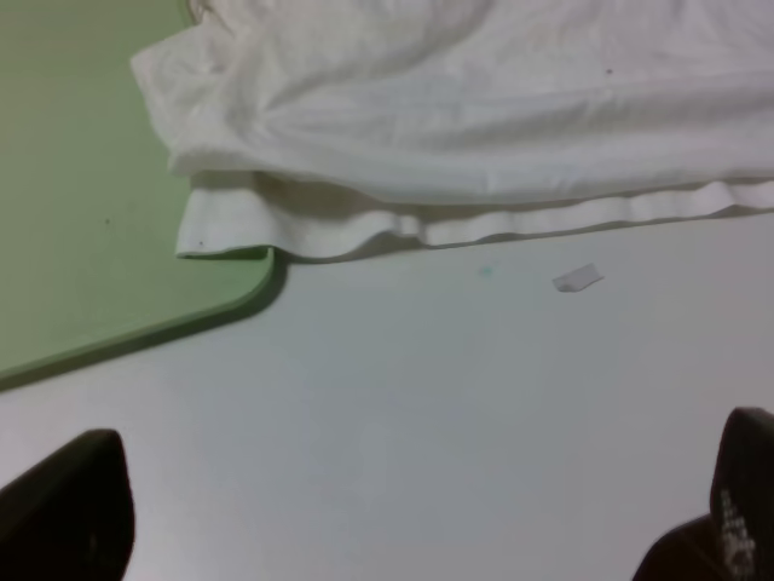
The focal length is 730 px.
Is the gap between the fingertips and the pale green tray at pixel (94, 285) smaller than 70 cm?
yes
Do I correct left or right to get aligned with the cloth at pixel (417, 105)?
Should be right.
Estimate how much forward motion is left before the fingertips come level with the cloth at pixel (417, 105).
37.2 cm along the approach axis.
